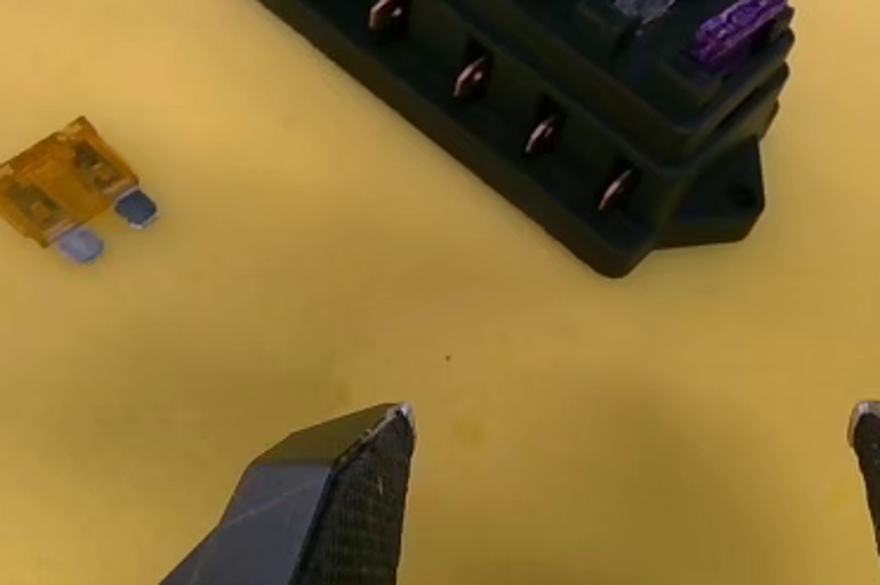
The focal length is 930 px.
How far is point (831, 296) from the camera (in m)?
0.17
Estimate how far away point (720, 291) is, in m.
0.17
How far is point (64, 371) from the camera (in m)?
0.13
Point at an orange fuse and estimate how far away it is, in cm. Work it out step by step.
Pixel: (64, 187)
Edges: (31, 147), (101, 251)
Span in the image = √((101 − 31)² + (251 − 147)²) = 125 px
Physical span ≈ 1.9 cm
Distance = focal length × physical span ÷ span in the image = 930 × 1.9 ÷ 125 = 14.1 cm
